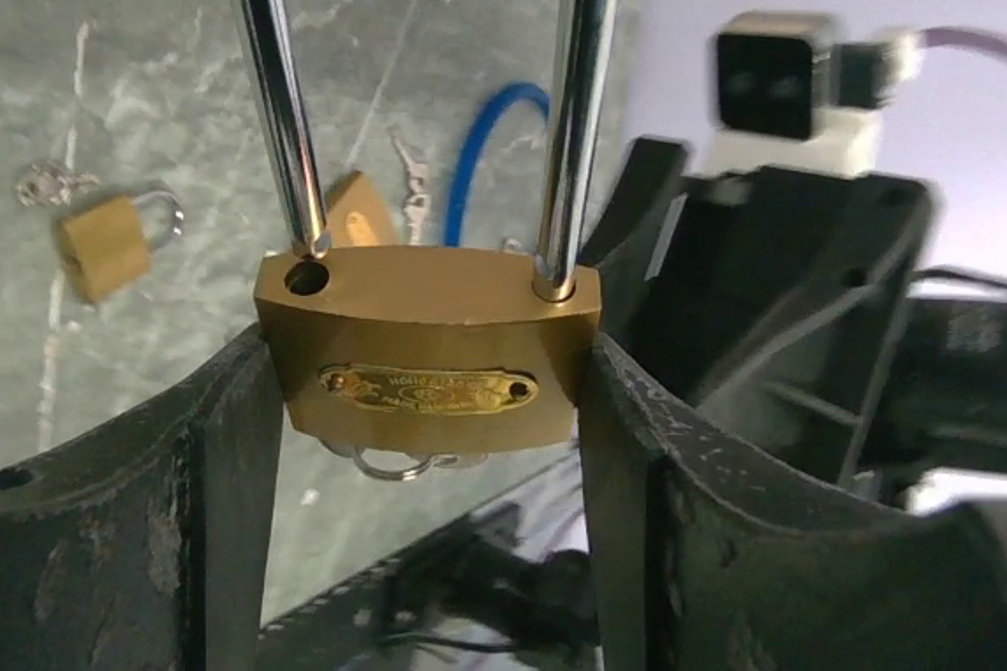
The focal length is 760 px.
If the picture loses rows of pixels from its bottom, does the brass padlock at (428, 344) outlast the small padlock at (102, 243)?
=> no
Would `dist(the small padlock at (102, 243)) < dist(the brass padlock at (428, 344))` evaluate to true, with dist measured from the camera?
=> no
Excluding the object nearer the left edge of the view, which one remains, the small padlock at (102, 243) or the brass padlock at (428, 344)?
=> the brass padlock
Packing a shelf left to right in the order shown in the photo, does the brass padlock at (428, 344) go in after or before the small padlock at (102, 243)?
=> after
